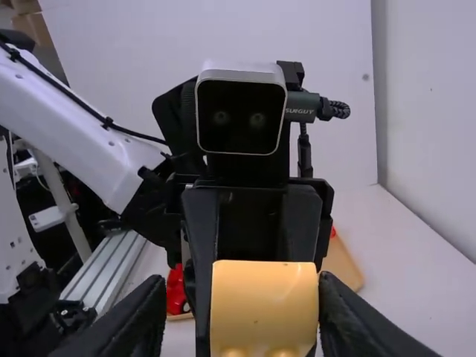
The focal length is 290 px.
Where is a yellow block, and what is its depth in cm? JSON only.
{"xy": [264, 305], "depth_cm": 8.6}
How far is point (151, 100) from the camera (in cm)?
77.3
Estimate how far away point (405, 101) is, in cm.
67.8
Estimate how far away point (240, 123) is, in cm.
14.5
